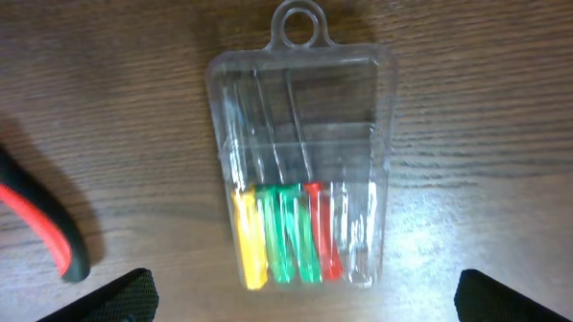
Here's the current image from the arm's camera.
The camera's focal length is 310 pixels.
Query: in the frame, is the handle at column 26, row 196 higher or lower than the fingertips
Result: Higher.
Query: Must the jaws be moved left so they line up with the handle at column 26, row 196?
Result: Yes.
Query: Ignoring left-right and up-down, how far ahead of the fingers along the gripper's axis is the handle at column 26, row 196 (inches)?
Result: 2.2 inches.
